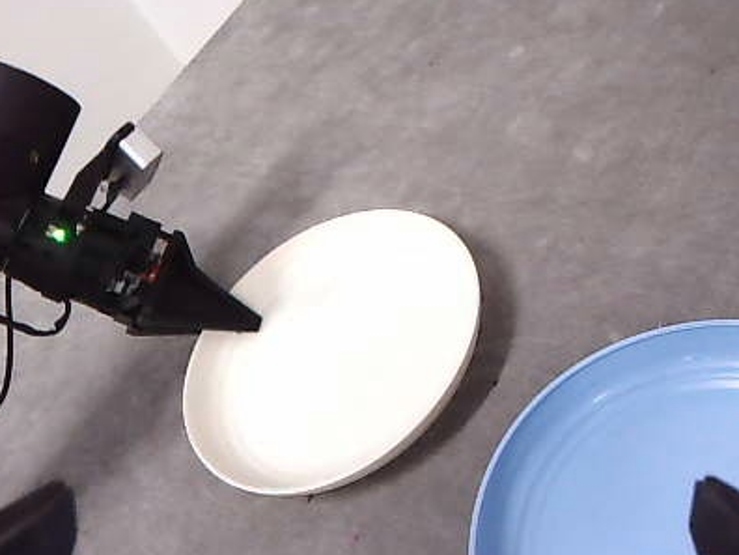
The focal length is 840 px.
Q1. How much space is there between your fingertips and the white plate at x=303, y=404? Report lengths in m.
A1. 0.377

